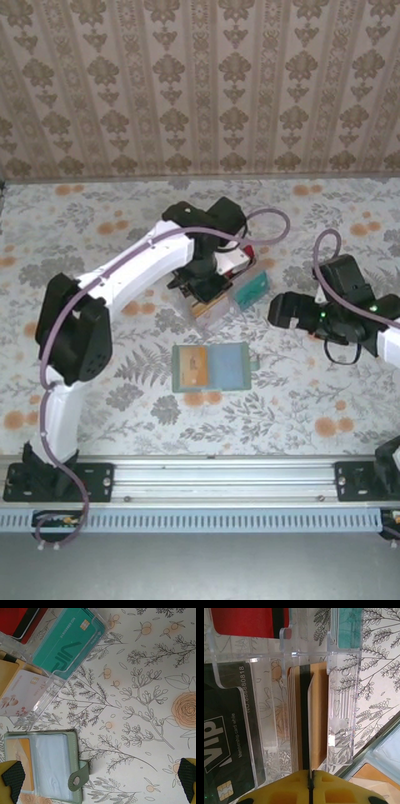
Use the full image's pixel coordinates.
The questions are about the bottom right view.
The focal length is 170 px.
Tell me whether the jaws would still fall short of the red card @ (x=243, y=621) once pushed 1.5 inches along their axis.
no
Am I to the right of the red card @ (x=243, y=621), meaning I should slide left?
yes
